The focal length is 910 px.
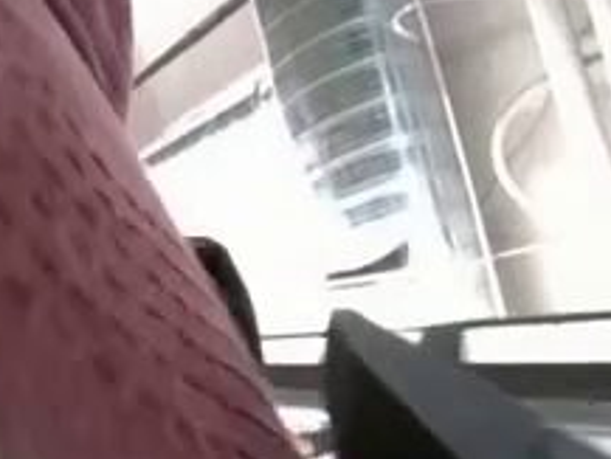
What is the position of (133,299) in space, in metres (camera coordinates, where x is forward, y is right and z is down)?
(0.083, -0.016, 0.007)

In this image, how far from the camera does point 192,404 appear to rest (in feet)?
0.272

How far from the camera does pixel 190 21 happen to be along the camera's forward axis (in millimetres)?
3775

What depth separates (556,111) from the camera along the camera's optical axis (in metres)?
2.777

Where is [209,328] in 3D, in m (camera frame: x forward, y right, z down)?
(0.089, -0.010, 0.010)

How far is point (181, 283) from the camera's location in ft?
0.291

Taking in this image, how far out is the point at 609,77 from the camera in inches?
102.32

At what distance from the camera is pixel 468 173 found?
297.7 centimetres

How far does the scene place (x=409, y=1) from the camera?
2.956m

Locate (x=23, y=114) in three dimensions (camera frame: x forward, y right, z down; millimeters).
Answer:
(82, -26, -11)

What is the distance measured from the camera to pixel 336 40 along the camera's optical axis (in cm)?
293.8

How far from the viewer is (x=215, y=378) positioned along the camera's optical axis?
8.6 cm
